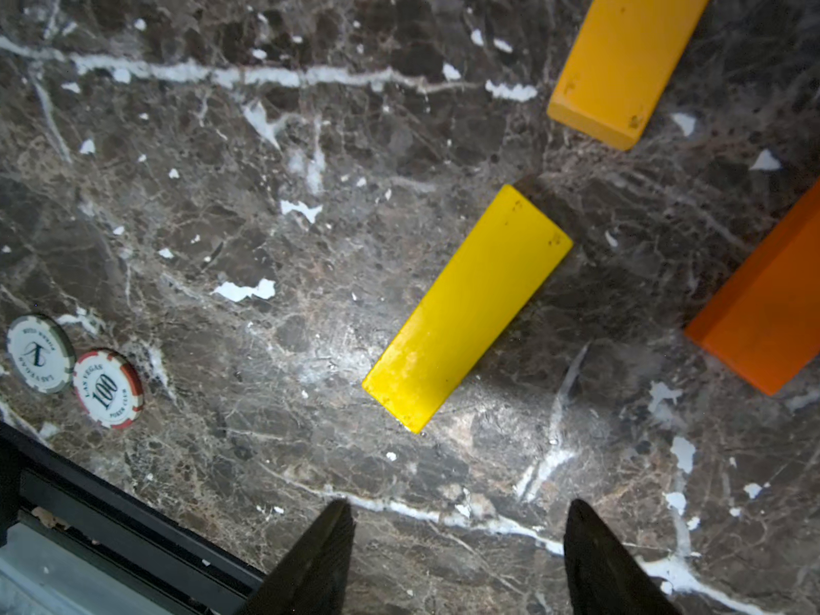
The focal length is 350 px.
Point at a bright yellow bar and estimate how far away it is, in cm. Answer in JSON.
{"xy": [513, 248], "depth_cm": 11.6}
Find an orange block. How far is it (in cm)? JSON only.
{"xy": [786, 323], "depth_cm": 10.7}
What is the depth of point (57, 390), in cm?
18.4
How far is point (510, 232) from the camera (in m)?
0.115
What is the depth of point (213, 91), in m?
0.139
